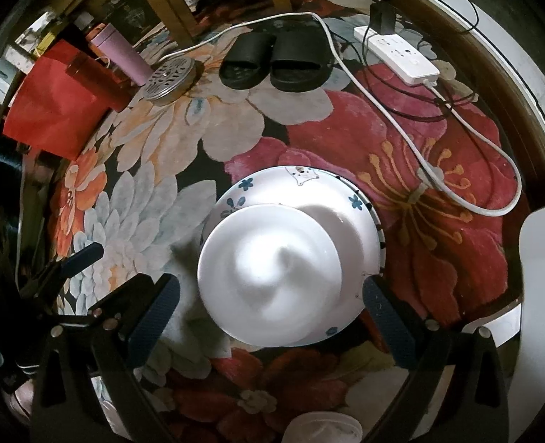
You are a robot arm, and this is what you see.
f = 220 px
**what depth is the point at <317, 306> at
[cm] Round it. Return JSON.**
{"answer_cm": 16}

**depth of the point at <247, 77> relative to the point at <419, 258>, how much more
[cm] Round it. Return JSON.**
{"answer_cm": 10}

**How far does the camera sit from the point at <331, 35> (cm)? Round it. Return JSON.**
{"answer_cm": 34}

